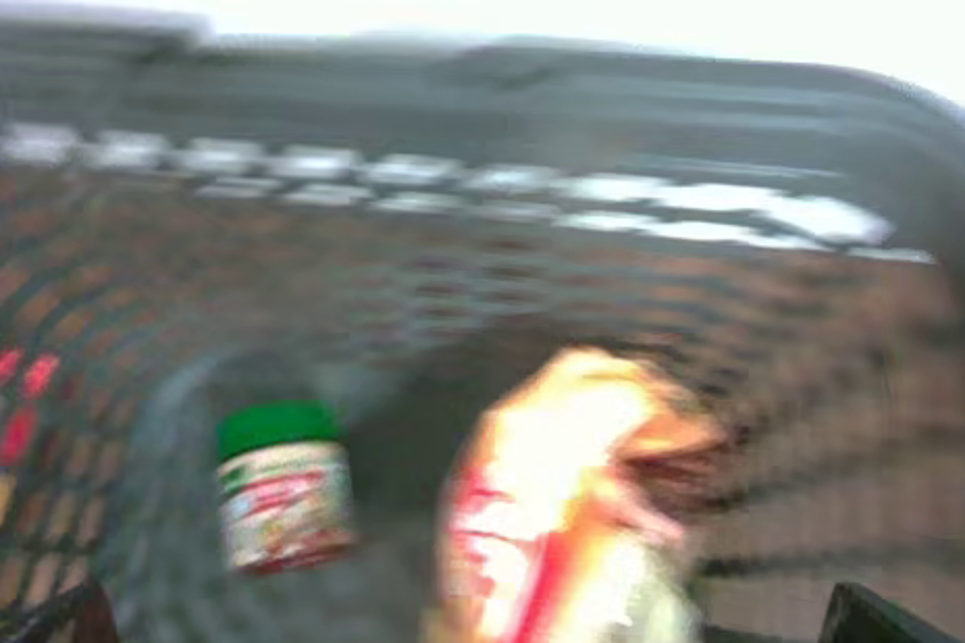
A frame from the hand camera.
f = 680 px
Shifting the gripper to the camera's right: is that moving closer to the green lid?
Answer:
no
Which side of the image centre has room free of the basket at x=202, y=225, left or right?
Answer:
right
